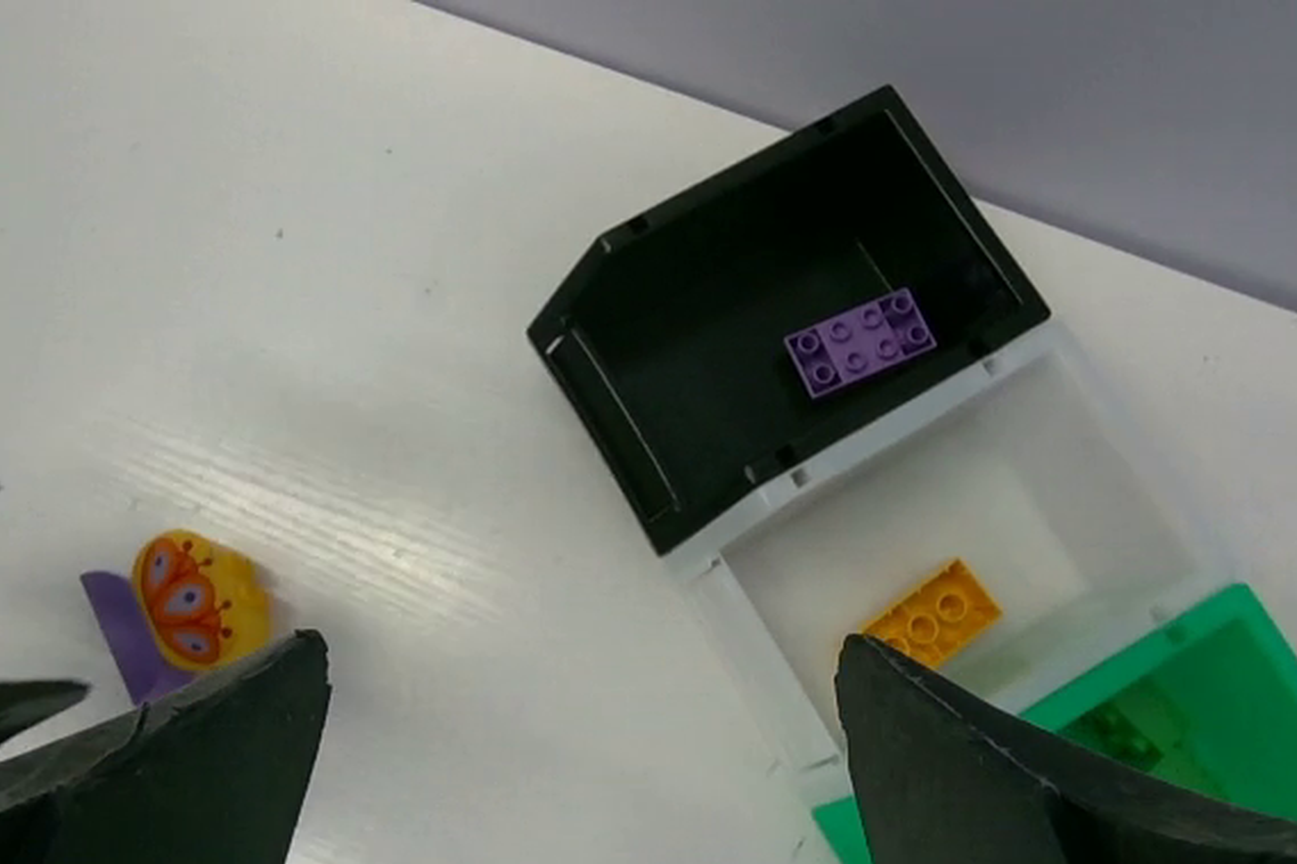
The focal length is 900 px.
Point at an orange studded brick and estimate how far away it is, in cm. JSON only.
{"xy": [931, 612], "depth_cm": 39.0}
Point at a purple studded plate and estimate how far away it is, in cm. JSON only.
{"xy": [860, 343], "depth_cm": 40.9}
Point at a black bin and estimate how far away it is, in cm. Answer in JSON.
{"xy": [662, 434], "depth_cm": 41.9}
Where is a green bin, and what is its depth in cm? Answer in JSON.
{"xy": [1232, 662], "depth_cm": 34.4}
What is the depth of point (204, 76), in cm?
45.9
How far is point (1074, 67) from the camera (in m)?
0.366
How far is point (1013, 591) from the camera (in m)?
0.408
